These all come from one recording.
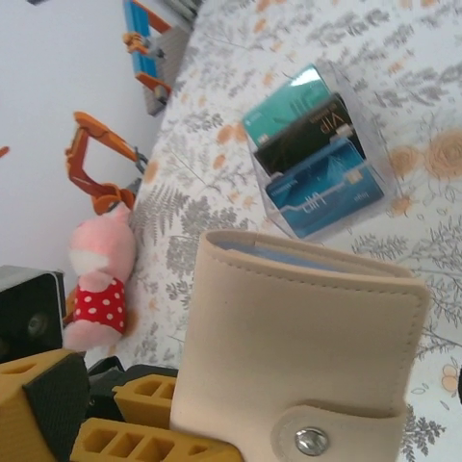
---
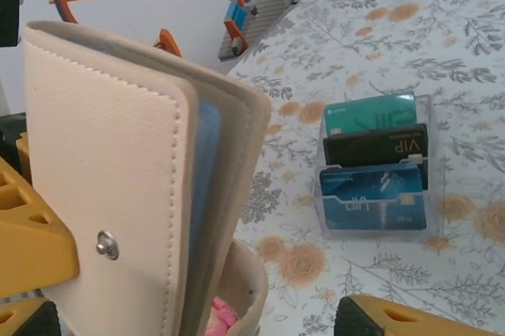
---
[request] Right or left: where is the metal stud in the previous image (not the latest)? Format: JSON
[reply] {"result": "right"}
